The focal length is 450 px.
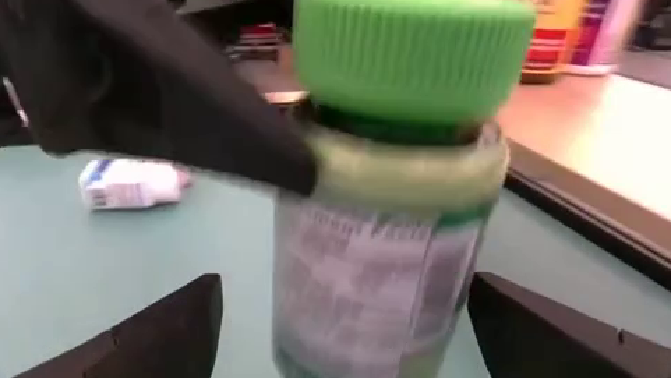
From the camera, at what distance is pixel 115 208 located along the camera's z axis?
16.12 inches

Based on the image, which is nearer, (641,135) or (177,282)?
(641,135)

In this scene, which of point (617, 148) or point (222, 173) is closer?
point (222, 173)

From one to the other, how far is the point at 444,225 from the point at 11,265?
369 millimetres

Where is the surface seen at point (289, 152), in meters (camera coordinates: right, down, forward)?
(-0.009, -0.007, 0.083)

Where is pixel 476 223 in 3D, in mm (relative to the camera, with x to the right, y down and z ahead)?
(27, 7, 90)

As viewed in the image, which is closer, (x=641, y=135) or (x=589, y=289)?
(x=641, y=135)

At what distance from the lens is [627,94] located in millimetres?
340

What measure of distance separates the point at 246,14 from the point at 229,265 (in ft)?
0.82

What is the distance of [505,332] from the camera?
3.58 inches

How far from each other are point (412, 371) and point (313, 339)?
0.079 ft

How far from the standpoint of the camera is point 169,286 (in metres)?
0.33

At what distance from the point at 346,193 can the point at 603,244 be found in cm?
42.8

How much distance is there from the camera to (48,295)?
30.8cm

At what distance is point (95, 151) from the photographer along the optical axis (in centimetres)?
11.4

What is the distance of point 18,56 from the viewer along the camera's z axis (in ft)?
0.30

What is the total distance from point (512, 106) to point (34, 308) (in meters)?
0.35

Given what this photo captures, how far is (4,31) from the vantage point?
90 millimetres

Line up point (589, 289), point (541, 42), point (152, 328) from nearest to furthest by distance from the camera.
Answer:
point (152, 328), point (541, 42), point (589, 289)

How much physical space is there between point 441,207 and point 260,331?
0.822ft

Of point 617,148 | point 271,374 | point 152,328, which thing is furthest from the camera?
point 271,374

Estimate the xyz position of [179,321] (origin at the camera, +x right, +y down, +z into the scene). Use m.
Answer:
(-0.027, 0.023, 0.075)

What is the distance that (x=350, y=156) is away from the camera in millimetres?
81
